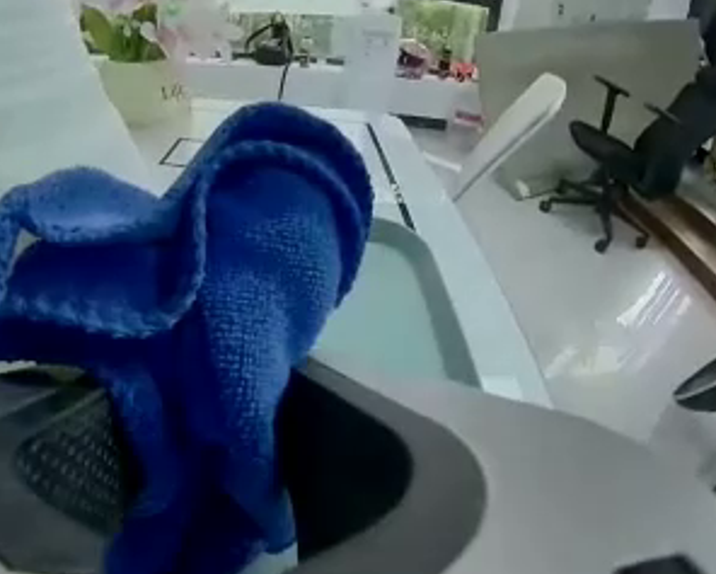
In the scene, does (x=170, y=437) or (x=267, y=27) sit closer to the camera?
(x=170, y=437)

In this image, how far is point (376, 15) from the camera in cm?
189.0

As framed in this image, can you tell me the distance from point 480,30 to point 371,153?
10.241 ft

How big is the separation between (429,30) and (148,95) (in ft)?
9.85

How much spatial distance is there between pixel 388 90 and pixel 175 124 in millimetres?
2171

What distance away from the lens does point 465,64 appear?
2683 mm

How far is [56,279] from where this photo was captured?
61 millimetres

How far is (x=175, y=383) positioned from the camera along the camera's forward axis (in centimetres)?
7.8

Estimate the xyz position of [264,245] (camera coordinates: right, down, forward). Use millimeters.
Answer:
(-20, -8, 77)

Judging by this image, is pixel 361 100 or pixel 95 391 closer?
pixel 95 391

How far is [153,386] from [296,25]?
10.046 ft

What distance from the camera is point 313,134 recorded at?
0.08 m

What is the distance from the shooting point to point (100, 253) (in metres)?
0.07

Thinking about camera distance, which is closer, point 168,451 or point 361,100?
point 168,451

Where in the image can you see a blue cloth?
[194, 265]

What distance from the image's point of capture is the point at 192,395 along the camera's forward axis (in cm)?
7.7

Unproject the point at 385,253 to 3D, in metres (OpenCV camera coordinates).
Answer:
(0.019, -0.023, 0.263)

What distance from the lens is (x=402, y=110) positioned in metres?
2.60
